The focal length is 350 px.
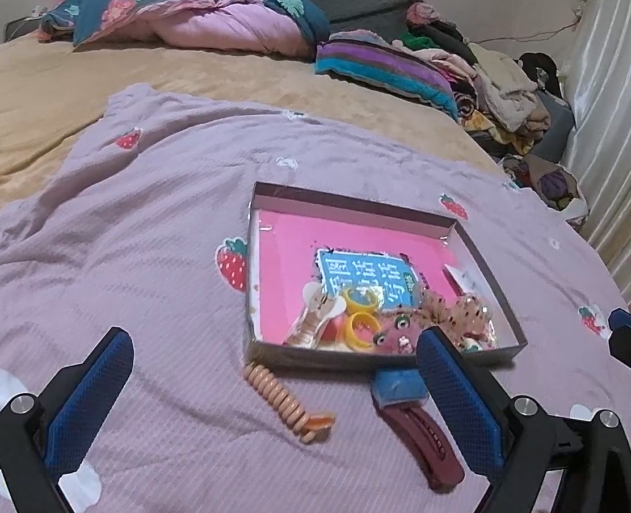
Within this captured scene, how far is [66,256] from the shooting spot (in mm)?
281

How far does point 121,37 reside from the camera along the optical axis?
920 mm

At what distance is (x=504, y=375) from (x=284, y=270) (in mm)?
277

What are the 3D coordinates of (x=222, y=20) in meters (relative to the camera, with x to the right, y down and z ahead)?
(-0.310, -0.845, 1.015)

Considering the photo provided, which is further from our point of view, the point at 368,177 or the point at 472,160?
the point at 472,160

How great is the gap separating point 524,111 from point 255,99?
157.8 centimetres

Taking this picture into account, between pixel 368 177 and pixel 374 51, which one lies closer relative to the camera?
pixel 368 177

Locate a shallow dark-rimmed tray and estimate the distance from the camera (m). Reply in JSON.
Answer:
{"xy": [346, 207], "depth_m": 0.453}

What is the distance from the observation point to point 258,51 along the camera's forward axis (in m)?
1.171

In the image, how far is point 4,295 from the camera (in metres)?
0.216

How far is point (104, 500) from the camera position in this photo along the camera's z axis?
157 millimetres

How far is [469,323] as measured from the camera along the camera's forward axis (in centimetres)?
32.7

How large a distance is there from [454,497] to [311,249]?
0.993ft

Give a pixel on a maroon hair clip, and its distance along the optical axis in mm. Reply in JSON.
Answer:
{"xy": [420, 436], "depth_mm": 247}

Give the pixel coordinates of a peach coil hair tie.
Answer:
(285, 399)

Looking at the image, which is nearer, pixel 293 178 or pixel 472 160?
pixel 293 178

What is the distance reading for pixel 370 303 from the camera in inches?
13.84

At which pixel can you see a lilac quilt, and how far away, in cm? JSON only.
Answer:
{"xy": [159, 272], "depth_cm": 30.7}

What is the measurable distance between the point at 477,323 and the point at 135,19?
1.270 m

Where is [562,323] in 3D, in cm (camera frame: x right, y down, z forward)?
(39.4, 10.9, 44.5)

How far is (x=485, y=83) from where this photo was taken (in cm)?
158.0
